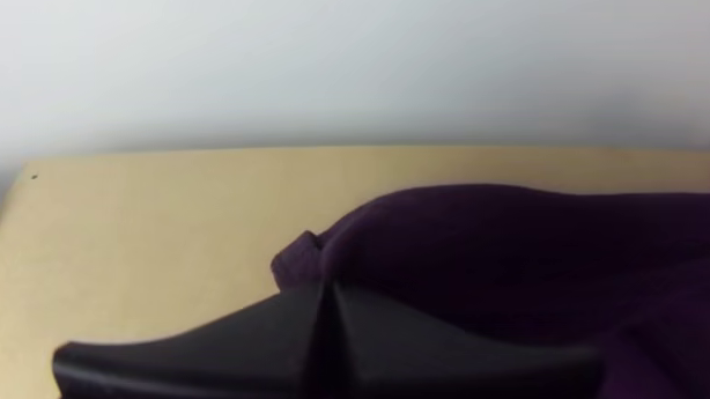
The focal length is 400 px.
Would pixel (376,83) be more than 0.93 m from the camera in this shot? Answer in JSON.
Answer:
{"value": false}
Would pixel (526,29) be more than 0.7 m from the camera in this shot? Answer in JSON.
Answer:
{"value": false}
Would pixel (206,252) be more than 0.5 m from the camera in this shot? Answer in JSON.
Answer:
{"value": false}
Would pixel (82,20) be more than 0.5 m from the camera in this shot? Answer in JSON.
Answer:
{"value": false}
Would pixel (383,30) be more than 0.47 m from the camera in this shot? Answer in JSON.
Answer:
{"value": false}
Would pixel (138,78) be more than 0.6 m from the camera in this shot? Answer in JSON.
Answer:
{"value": false}
